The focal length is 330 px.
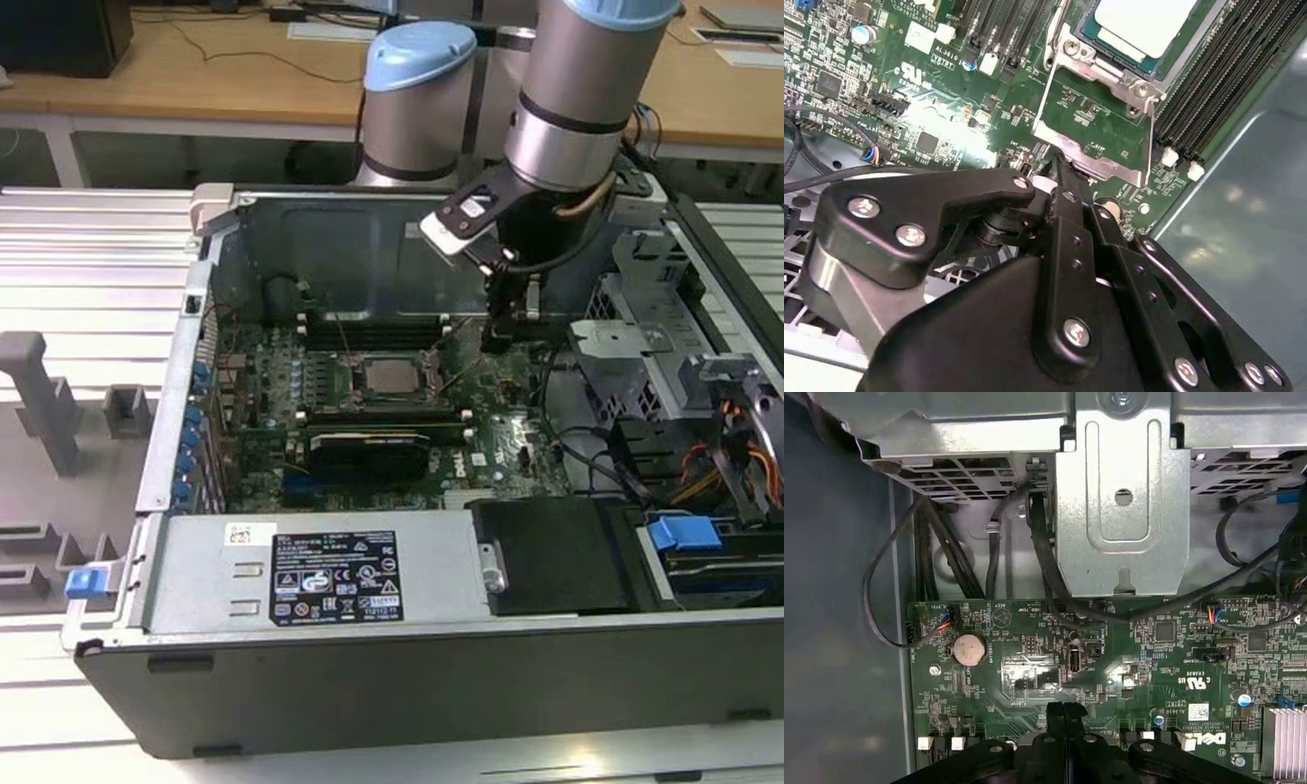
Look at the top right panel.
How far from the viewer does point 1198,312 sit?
0.097 meters

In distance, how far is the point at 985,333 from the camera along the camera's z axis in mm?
61

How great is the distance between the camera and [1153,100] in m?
0.186

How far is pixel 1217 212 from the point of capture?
189mm

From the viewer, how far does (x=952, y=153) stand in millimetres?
198

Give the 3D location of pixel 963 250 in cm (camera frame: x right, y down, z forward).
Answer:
(-2.5, 1.8, 10.1)

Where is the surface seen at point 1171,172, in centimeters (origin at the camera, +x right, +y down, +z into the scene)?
(8.4, -1.4, 21.3)

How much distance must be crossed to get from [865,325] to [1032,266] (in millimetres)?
39

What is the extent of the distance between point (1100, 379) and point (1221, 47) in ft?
0.608

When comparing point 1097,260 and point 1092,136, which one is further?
point 1092,136

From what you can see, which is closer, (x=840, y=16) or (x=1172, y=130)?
(x=840, y=16)

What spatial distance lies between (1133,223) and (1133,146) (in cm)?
5.9

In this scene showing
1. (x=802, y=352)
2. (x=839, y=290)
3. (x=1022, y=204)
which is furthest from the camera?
(x=802, y=352)

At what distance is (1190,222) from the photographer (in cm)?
20.5

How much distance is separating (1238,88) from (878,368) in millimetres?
216

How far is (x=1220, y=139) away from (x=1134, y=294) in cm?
16.1

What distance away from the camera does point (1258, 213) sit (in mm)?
164

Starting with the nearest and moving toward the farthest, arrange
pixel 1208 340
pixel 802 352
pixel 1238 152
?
pixel 1208 340, pixel 802 352, pixel 1238 152

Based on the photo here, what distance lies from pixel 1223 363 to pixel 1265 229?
10.0cm

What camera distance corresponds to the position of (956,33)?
0.160 m

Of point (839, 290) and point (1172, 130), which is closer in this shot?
point (839, 290)

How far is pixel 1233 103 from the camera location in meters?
0.189

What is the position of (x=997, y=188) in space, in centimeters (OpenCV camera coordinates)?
(-1.5, -0.2, 10.2)
